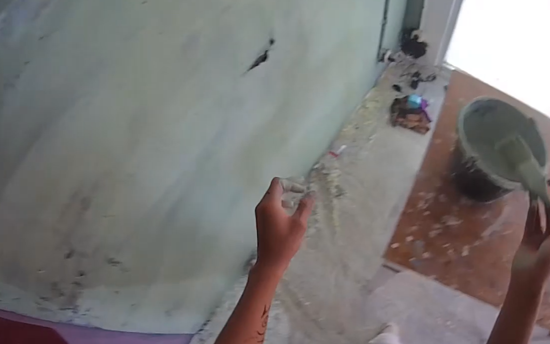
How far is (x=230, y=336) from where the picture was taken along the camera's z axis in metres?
0.368

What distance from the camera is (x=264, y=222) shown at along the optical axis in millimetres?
430

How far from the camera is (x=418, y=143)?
1.754 m

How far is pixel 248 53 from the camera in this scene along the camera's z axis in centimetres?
81.5

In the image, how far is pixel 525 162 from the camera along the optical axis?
35.2 cm

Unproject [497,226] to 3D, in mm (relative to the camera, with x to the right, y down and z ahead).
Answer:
(624, 143, 690)

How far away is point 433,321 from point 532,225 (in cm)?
125.1

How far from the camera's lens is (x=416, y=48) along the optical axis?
188.8 centimetres

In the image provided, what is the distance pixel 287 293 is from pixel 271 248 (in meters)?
1.125

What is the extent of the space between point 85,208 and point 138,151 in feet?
0.569

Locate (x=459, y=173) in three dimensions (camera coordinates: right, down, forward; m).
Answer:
(0.533, -0.005, 0.775)

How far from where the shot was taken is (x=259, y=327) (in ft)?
1.242

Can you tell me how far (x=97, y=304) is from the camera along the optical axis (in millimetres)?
699

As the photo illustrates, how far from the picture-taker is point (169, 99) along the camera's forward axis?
670 millimetres

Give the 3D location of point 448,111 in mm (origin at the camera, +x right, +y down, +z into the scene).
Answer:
(550, -207, 864)

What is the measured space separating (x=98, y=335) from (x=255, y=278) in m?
0.709
